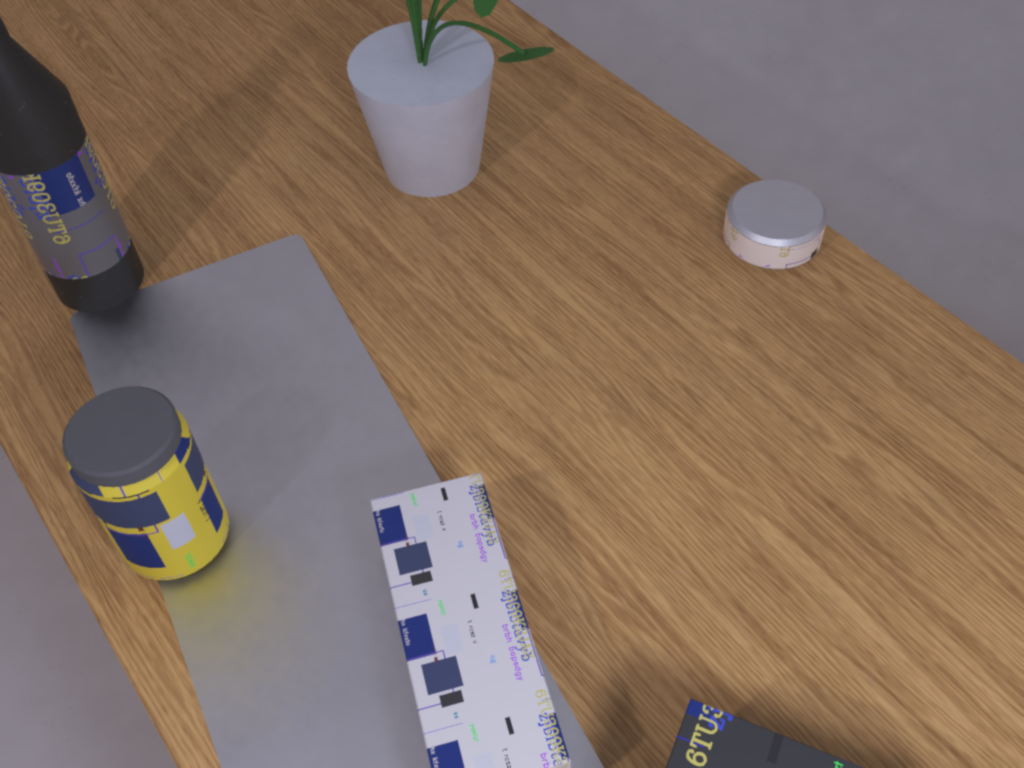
Prompt: Distance of pixel column 177, row 447 from the lens?
Response: 674 mm

Prompt: Which is further off, pixel column 394, row 599 or the can at column 774, row 224?
Response: The can at column 774, row 224

Prompt: What's the distance from my viewpoint to the jar at column 146, row 482?
Response: 663 mm

Prompt: 4000 mm — is pixel column 47, row 579 closer than that to the camera?
Response: Yes

Prompt: Pixel column 9, row 213 farther than pixel column 444, row 569 by?
Response: 335 mm

